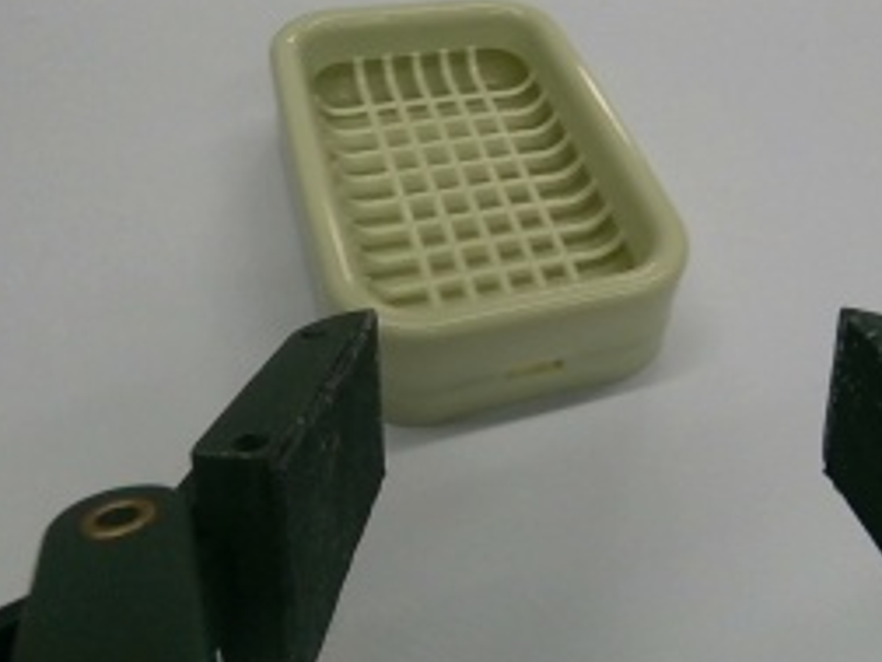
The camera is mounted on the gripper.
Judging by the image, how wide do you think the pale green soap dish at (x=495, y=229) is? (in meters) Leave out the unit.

0.084

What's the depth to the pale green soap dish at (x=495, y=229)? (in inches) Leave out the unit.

7.8

